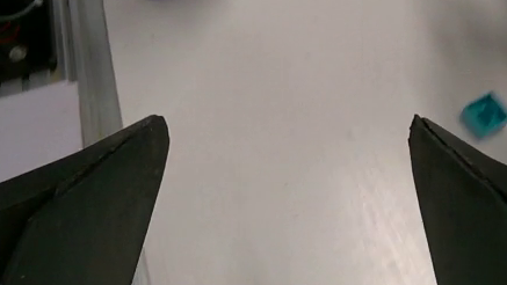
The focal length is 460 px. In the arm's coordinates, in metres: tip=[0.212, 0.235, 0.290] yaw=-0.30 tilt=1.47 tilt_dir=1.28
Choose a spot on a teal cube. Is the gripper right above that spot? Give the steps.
Teal cube: at (486, 116)
Spot straight below the gripper: (303, 278)
Gap right in the image ~ 0.174 m
Gap up in the image ~ 0.142 m
Image right, in the arm's axes = (cos(yaw), sin(yaw)) = (cos(-0.30), sin(-0.30)) = (0.955, -0.296)
Image up, in the arm's axes = (-sin(yaw), cos(yaw)) = (0.296, 0.955)
Move = gap right * image right + gap up * image up = 0.174 * (0.955, -0.296) + 0.142 * (0.296, 0.955) = (0.208, 0.084) m
New position = tip + move = (0.212, 0.235) + (0.208, 0.084) = (0.420, 0.319) m
Distance to move = sqrt(0.208**2 + 0.084**2) = 0.224 m
Lined up (within 0.02 m)? 0.224 >= 0.02, so no
